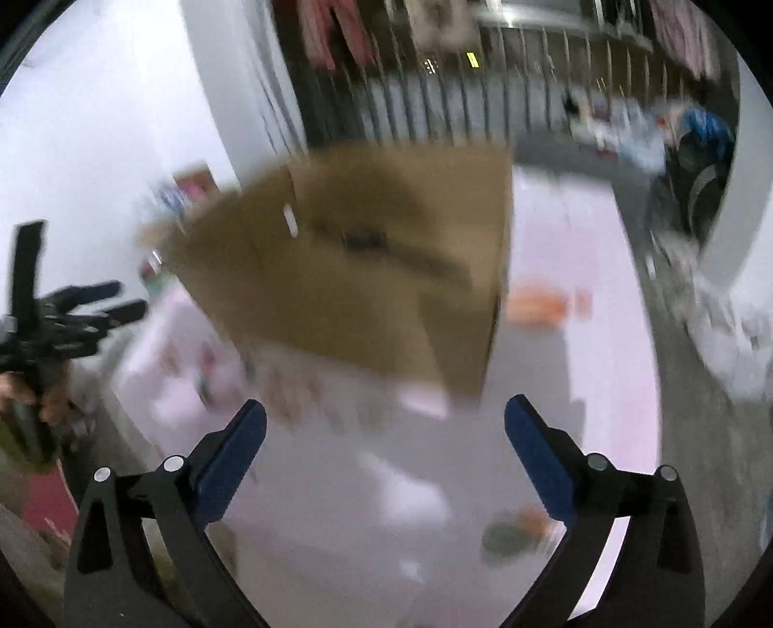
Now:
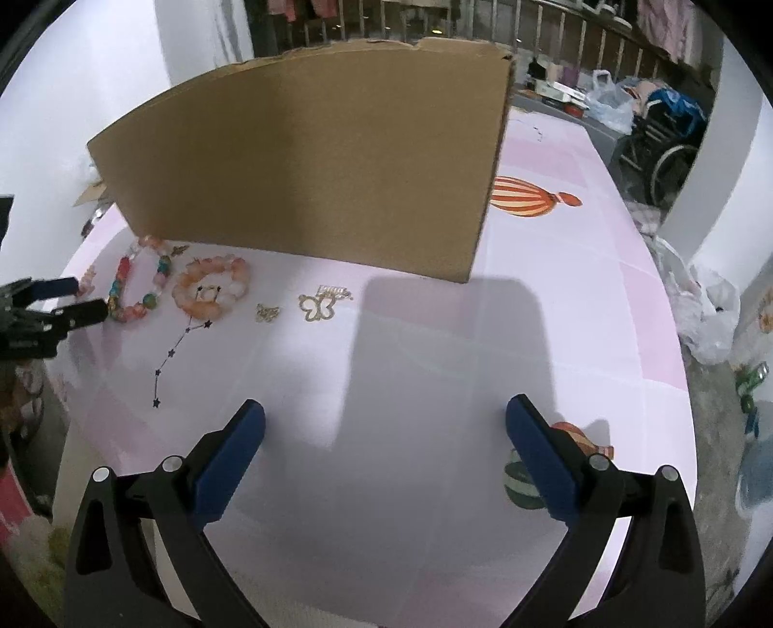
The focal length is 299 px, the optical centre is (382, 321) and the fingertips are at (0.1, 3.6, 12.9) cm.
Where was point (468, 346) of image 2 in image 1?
[474, 446]
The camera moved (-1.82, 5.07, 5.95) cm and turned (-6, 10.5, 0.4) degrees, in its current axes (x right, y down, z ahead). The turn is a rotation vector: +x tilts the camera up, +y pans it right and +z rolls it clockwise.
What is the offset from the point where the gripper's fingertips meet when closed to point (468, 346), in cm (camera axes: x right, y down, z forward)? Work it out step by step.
Match in image 1: (474, 446)
Lens distortion: too large to triangulate
Depth by eye ~ 13.7 cm
Right of the camera ~ 4.1 cm
Down from the camera ~ 1.2 cm
From the fingertips = (right, down, depth) - fingertips = (4.1, 1.2, 13.7) - (0.1, 3.6, 12.9) = (4.0, -2.4, 0.8) cm
Would the fingertips close on that exact spot? no
